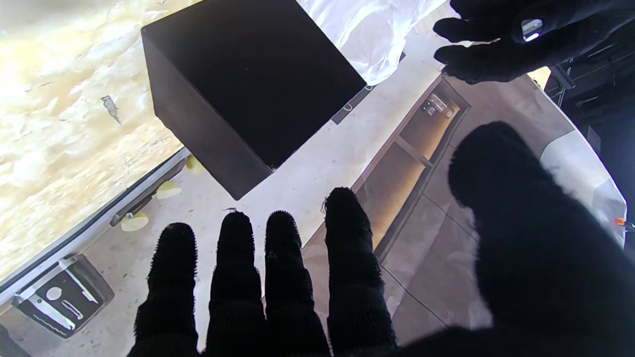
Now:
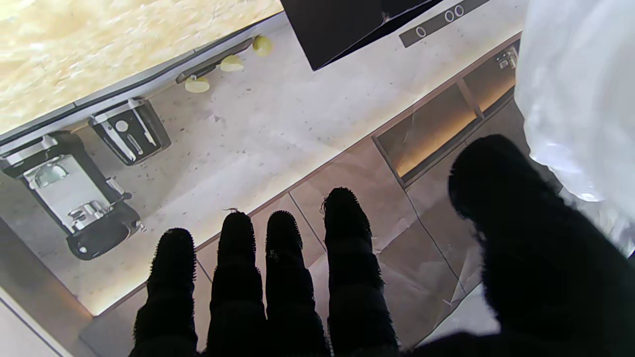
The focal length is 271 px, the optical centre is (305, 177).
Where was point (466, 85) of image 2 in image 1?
[404, 140]
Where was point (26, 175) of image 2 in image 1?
out of view
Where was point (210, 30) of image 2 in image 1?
[132, 173]
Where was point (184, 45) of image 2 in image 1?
[107, 195]
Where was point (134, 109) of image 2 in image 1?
[66, 269]
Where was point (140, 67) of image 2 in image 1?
[61, 231]
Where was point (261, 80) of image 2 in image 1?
[202, 197]
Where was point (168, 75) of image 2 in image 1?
[100, 221]
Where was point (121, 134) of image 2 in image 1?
[54, 303]
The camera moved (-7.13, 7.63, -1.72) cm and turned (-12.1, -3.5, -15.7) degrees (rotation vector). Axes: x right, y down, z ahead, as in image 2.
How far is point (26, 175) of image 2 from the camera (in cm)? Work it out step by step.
In image 1: out of view, so can't triangulate
Estimated depth ≈ 43.5 cm
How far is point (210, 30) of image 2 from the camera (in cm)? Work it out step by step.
In image 1: (132, 173)
Lens distortion: small
Without the rotation = (132, 173) rotated by (12.1, 3.5, 15.7) degrees = (163, 71)
Parallax in x = 163 - 210 = -47 px
Pixels from centre = 163 - 305 = -142 px
Depth = (focal length × move right - pixels from centre × move ahead) / parallax = (271 × (-7.13) - (-142) × (-1.72)) / (-47) = (-1932.23 - 244.24) / (-47) = -2176.47 / (-47) = 46.3 cm
